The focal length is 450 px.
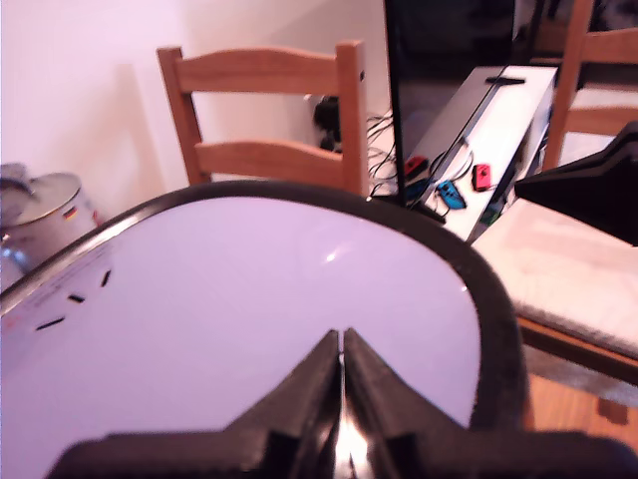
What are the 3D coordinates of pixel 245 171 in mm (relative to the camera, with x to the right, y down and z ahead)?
(-113, -98, 663)

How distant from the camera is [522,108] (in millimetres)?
1152

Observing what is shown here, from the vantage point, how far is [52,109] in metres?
0.574

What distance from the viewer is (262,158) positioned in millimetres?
637

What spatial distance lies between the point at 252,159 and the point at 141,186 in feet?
0.642

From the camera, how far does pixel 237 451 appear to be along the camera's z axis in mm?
55

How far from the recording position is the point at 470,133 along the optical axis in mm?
1092

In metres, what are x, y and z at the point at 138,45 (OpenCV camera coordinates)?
(-0.263, -0.274, 0.647)

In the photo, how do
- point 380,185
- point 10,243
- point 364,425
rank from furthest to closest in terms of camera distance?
point 380,185, point 10,243, point 364,425

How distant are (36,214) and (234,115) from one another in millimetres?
452

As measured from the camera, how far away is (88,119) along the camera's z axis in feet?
2.019

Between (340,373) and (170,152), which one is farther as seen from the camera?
(170,152)

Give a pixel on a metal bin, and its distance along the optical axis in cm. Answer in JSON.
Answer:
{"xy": [40, 216], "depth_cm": 42.4}

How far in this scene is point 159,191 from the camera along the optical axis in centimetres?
73.7

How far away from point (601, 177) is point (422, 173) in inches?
25.26

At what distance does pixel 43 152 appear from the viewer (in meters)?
0.578

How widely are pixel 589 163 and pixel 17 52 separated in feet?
1.978

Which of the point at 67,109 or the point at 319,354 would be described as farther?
the point at 67,109
